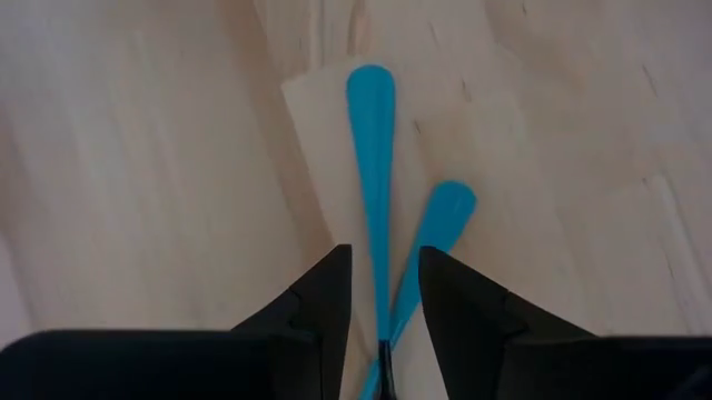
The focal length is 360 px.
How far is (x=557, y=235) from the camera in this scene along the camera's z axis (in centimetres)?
14.2

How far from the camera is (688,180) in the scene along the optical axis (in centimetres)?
14.1

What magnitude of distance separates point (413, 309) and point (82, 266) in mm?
136

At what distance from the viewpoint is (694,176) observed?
0.463 ft

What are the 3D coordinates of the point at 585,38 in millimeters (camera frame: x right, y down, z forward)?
(91, -67, 143)

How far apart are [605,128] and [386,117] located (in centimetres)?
8.8

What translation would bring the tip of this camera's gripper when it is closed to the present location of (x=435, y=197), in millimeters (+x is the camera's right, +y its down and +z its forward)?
(20, -22, 31)

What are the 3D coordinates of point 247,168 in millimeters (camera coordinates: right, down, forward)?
(-45, -14, 146)

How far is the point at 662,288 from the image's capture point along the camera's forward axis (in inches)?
5.51

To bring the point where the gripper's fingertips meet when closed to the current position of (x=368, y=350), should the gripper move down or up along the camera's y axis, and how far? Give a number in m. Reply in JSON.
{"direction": "down", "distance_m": 0.040}

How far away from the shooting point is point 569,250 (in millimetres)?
141

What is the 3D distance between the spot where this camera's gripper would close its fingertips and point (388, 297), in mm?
37

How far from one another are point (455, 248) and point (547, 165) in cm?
5.0

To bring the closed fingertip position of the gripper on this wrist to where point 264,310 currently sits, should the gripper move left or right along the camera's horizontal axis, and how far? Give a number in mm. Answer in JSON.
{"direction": "left", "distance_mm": 27}

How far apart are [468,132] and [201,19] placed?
0.12 metres

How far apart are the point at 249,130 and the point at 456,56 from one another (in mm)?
89

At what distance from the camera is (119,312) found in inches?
5.77

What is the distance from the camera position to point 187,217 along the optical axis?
0.15 meters

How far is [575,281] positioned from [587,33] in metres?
0.10

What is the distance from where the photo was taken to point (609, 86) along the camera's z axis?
143 mm

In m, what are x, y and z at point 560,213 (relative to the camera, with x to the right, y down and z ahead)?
(0.080, 0.004, 0.142)

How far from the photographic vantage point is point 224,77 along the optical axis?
14.8 cm
